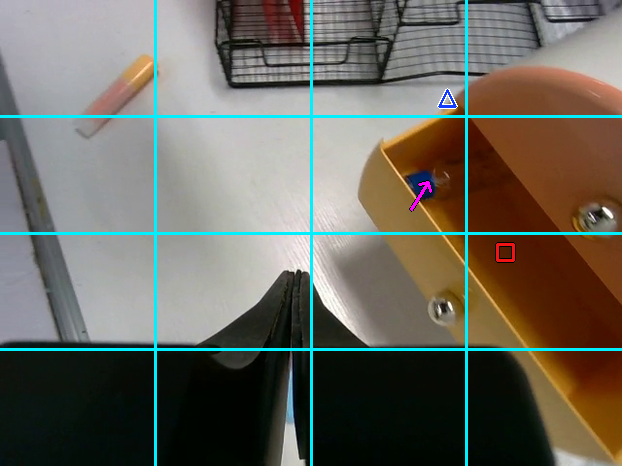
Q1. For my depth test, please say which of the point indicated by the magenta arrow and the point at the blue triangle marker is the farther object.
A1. It would be the point at the blue triangle marker.

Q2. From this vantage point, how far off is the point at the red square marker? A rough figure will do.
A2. Somewhere near 12 in.

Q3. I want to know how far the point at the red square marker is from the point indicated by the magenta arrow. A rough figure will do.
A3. Roughly 3 in in a straight line.

